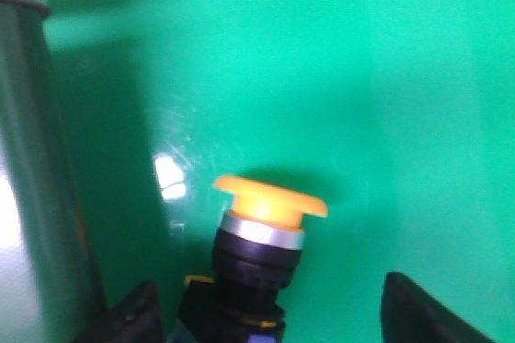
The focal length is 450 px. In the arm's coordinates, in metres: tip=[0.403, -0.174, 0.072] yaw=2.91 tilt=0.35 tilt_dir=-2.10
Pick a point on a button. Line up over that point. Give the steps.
Button: pixel (253, 254)
Where the gripper would land: (271, 291)
Offset right in the picture ≈ -0.005 m
Offset up in the picture ≈ 0.011 m
Picture right, in the arm's axes = (cos(yaw), sin(yaw)) = (cos(2.91), sin(2.91)) = (-0.973, 0.230)
Picture up, in the arm's axes = (-sin(yaw), cos(yaw)) = (-0.230, -0.973)
Move = offset right × picture right + offset up × picture up = -0.005 × (-0.973, 0.230) + 0.011 × (-0.230, -0.973) = (0.002, -0.012) m
Target = tip + move = (0.403, -0.174) + (0.002, -0.012) = (0.405, -0.186) m
Distance to move = √(0.002² + (-0.012)²) = 0.012 m
Already lined up (within 0.02 m)? 0.012 < 0.02, so yes
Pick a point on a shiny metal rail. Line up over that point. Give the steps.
Shiny metal rail: pixel (12, 208)
Where the gripper would land: (271, 291)
Offset right in the picture ≈ -0.059 m
Offset up in the picture ≈ 0.029 m
Picture right, in the arm's axes = (cos(yaw), sin(yaw)) = (cos(2.91), sin(2.91)) = (-0.973, 0.230)
Picture up, in the arm's axes = (-sin(yaw), cos(yaw)) = (-0.230, -0.973)
Move = offset right × picture right + offset up × picture up = -0.059 × (-0.973, 0.230) + 0.029 × (-0.230, -0.973) = (0.051, -0.042) m
Target = tip + move = (0.403, -0.174) + (0.051, -0.042) = (0.454, -0.216) m
Distance to move = √(0.051² + (-0.042)²) = 0.066 m
Already lined up (within 0.02 m)? 0.066 ≥ 0.02, so no
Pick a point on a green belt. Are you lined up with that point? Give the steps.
Green belt: pixel (438, 116)
Where the gripper would land: (271, 291)
Offset right in the picture ≈ 0.070 m
Offset up in the picture ≈ 0.057 m
Picture right, in the arm's axes = (cos(yaw), sin(yaw)) = (cos(2.91), sin(2.91)) = (-0.973, 0.230)
Picture up, in the arm's axes = (-sin(yaw), cos(yaw)) = (-0.230, -0.973)
Move = offset right × picture right + offset up × picture up = 0.070 × (-0.973, 0.230) + 0.057 × (-0.230, -0.973) = (-0.081, -0.039) m
Target = tip + move = (0.403, -0.174) + (-0.081, -0.039) = (0.322, -0.213) m
Distance to move = √((-0.081)² + (-0.039)²) = 0.090 m
Lined up (within 0.02 m)? 0.090 ≥ 0.02, so no
